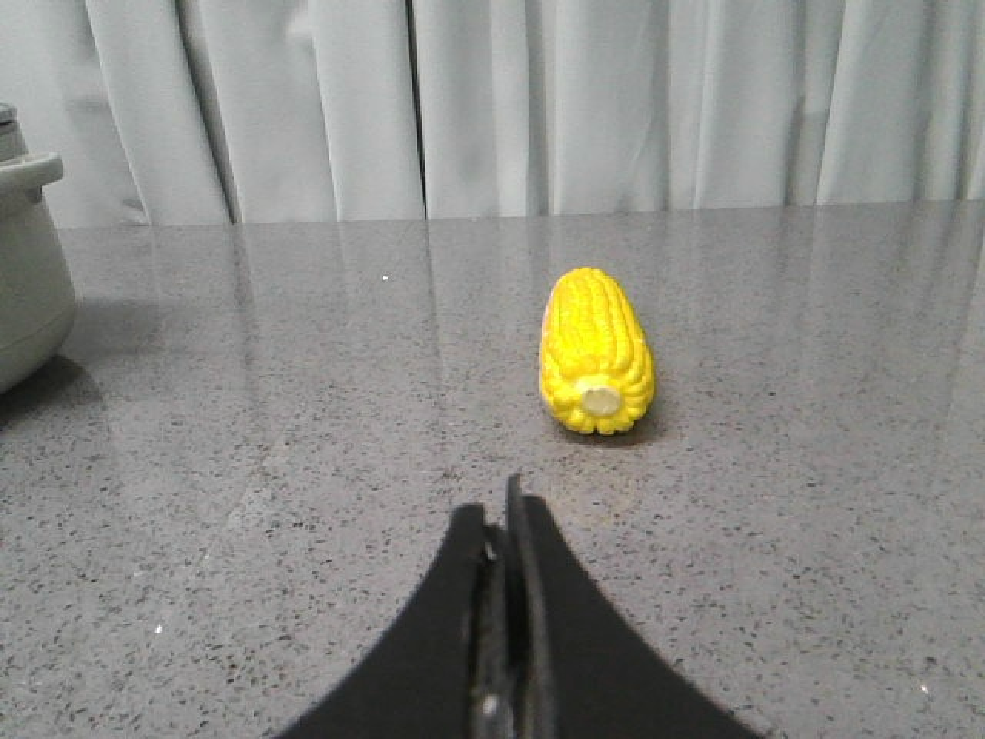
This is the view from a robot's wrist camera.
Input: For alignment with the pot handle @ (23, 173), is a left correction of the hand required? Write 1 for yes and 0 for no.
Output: 1
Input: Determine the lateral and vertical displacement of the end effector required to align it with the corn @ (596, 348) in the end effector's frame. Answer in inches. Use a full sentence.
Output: The alignment correction needed for the corn @ (596, 348) in the gripper's own frame is 1.7 in right and 1.7 in down.
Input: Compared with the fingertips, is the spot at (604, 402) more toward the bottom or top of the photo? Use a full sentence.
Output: The spot at (604, 402) is nearer the top of the photo than the fingertips.
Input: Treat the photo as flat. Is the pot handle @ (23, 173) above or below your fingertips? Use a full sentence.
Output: The pot handle @ (23, 173) appears above the fingertips in the photo.
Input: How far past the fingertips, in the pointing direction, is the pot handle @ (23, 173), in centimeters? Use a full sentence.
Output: The approach-axis offset between the TCP and the pot handle @ (23, 173) is 24.9 cm.
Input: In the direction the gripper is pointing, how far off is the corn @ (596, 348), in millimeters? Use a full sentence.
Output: The forward distance from the fingertips along the tool axis to the corn @ (596, 348) is 210 mm.
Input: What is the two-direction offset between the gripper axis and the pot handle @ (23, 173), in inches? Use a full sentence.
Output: To center the pot handle @ (23, 173) on the tool axis, the gripper moves 8.4 in left and 1.0 in up.
